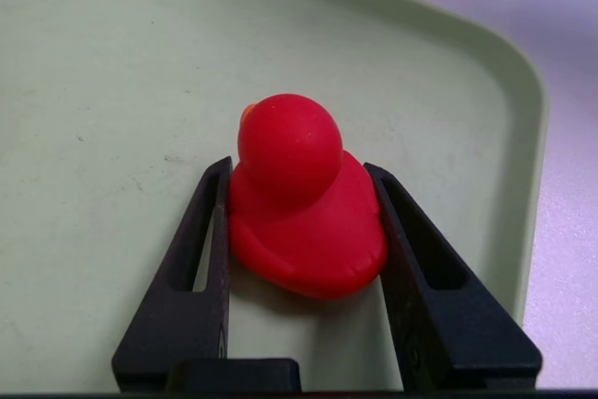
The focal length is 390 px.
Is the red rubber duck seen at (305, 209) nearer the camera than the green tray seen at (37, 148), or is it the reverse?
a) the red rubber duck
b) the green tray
a)
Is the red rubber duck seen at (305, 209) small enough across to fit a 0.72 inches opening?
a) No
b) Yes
a)
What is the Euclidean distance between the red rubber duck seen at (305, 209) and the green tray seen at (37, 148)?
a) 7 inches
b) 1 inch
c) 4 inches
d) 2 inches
c)
